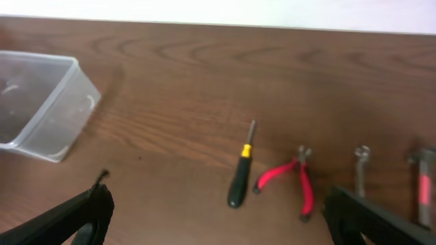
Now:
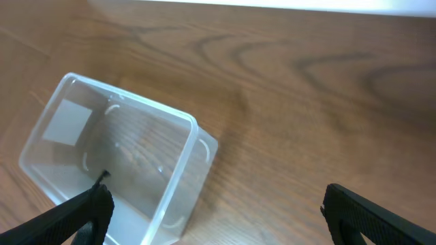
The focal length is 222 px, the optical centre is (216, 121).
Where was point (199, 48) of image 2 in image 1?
[95, 45]
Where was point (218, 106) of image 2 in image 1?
[104, 76]
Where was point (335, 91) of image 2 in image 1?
[176, 60]
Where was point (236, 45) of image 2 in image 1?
[121, 42]
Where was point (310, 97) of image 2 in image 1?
[163, 64]
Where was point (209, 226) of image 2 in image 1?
[88, 147]
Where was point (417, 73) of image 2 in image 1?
[215, 49]
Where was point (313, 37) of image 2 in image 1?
[167, 36]
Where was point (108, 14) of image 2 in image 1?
[15, 26]
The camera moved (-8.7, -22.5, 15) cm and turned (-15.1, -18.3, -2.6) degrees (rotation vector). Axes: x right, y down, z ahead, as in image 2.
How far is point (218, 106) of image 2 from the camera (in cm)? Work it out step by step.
Match in image 1: (104, 76)
Lens distortion: small
Without the rotation = (104, 76) rotated by (15.1, 18.3, 2.6) degrees = (181, 14)
Shift in y = 14 - 106 = -92 px
Pixels from centre = 14 - 121 = -107 px
Depth = (focal length * move down - pixels from centre * move ahead) / shift = (222 * (-22.5) - (-107) * 15) / (-92) = (-4995 - (-1605)) / (-92) = -3390 / (-92) = 36.8 cm
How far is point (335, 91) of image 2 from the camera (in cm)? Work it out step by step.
Match in image 1: (176, 60)
Lens distortion: small
Without the rotation = (176, 60) rotated by (15.1, 18.3, 2.6) degrees = (252, -10)
Shift in y = -10 - 91 = -101 px
Pixels from centre = -10 - 121 = -131 px
Depth = (focal length * move down - pixels from centre * move ahead) / shift = (222 * (-22.5) - (-131) * 15) / (-101) = (-4995 - (-1965)) / (-101) = -3030 / (-101) = 30.0 cm
